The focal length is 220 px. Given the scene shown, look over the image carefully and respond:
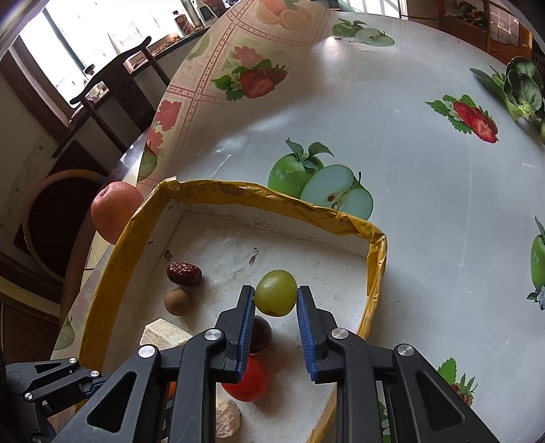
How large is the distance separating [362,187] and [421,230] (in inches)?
2.22

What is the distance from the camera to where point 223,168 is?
21.5 centimetres

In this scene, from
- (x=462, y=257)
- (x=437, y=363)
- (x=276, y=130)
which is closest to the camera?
(x=437, y=363)

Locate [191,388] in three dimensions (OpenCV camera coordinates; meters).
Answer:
(-0.023, 0.047, 0.047)

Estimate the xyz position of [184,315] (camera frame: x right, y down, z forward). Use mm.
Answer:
(-71, 75, 157)

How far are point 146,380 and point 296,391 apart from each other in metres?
0.102

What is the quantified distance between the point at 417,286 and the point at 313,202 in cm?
10.0

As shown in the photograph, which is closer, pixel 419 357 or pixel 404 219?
pixel 419 357

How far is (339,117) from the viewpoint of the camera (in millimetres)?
185

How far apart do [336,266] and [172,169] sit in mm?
218

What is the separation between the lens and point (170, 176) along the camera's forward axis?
0.245 metres

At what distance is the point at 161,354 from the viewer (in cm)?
6.5

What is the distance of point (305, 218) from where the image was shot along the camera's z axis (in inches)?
5.58

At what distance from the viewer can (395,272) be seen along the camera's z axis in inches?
5.13

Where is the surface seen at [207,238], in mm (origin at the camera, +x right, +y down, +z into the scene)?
(-56, 14, 185)

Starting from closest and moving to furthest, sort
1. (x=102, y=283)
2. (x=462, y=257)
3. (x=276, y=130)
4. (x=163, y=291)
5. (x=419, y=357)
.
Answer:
1. (x=419, y=357)
2. (x=462, y=257)
3. (x=102, y=283)
4. (x=163, y=291)
5. (x=276, y=130)

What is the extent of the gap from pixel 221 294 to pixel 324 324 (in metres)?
0.096

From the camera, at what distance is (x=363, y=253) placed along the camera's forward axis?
0.444 ft

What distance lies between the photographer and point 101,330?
13.6 cm

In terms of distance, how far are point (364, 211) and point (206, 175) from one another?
158 mm

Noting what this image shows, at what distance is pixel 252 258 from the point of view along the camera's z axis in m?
0.165

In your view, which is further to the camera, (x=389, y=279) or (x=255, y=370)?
(x=389, y=279)

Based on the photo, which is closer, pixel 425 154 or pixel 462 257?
pixel 462 257
